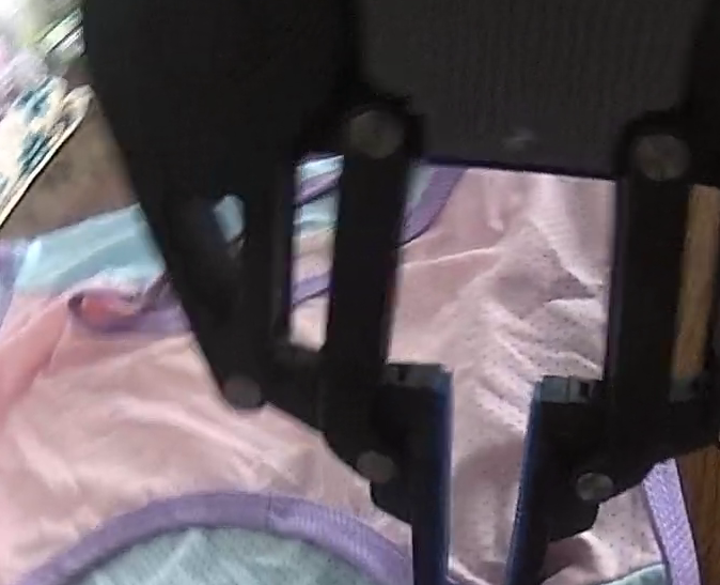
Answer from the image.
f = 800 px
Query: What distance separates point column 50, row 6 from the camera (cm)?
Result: About 85.7 cm
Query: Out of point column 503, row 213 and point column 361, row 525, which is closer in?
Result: Point column 361, row 525
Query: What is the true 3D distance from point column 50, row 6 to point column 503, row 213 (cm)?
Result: About 79.8 cm
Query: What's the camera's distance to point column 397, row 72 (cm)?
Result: About 9.6 cm
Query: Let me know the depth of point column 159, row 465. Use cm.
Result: About 26.8 cm
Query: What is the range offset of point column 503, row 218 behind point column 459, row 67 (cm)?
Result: About 16.4 cm
